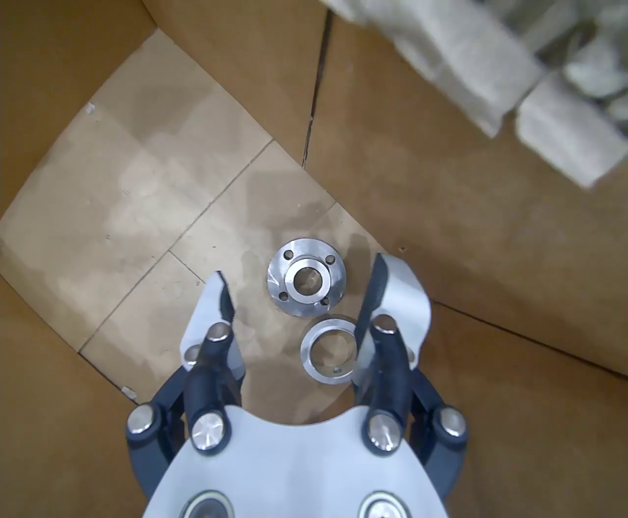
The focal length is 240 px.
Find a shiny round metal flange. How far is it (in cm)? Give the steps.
Position in the image: (306, 277)
Edges: (267, 275), (345, 279)
Size in pixels = sqrt((345 - 267)**2 + (279 - 275)**2) = 78 px
Real size ~ 5.8 cm
Distance = focal length * real size / size in pixels = 240 * 5.8 / 78 = 17.8 cm
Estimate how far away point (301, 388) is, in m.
0.188
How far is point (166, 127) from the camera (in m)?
0.167
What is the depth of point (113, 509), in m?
0.127
